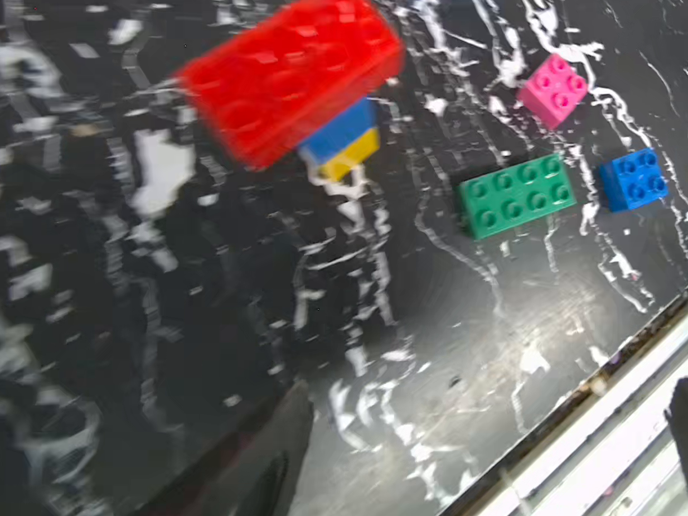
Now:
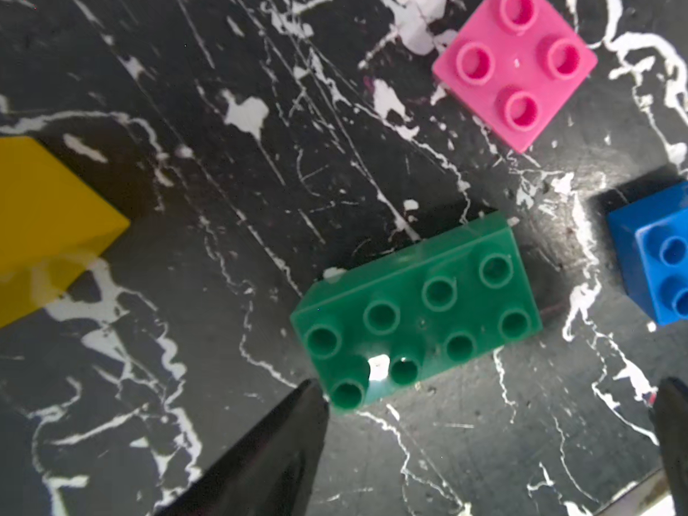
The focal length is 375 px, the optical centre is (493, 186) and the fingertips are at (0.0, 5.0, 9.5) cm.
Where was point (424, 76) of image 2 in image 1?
[512, 97]
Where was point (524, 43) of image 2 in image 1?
[562, 76]
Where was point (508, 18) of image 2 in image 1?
[556, 67]
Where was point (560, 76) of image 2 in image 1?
[576, 89]
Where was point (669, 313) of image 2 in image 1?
[634, 201]
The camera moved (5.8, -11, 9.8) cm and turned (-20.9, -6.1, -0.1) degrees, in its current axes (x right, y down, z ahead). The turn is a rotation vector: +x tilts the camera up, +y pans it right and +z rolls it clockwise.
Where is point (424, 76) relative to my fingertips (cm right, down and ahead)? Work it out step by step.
Same point in image 1: (512, 97)
Lens distortion: small
Without the rotation = (512, 97) rotated by (20.9, 6.1, 0.1) degrees = (560, -72)
Parallax in y = -72 - 76 = -148 px
Pixels from centre = -72 - 186 = -258 px
Depth = (focal length * move down - pixels from centre * move ahead) / parallax = (375 * (-11) - (-258) * 9.8) / (-148) = (-4125 - (-2528.4)) / (-148) = -1596.6 / (-148) = 10.8 cm
Right of the camera ~ -2.0 cm
Down from the camera ~ -2.9 cm
Offset = (right, down, depth) - fingertips = (-2.0, -2.9, 10.8) - (0.0, 5.0, 9.5) = (-2.0, -7.9, 1.3) cm
Between the fingers? no
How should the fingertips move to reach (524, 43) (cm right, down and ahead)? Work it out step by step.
Same point in image 1: (562, 76)
Lens distortion: small, but non-square pixels can throw off triangulation
Estimated depth ~ 9.5 cm
Right of the camera ~ 0.8 cm
Down from the camera ~ -3.4 cm
Offset = (right, down, depth) - fingertips = (0.8, -3.4, 9.5) - (0.0, 5.0, 9.5) = (0.8, -8.4, 0.0) cm
Between the fingers? no
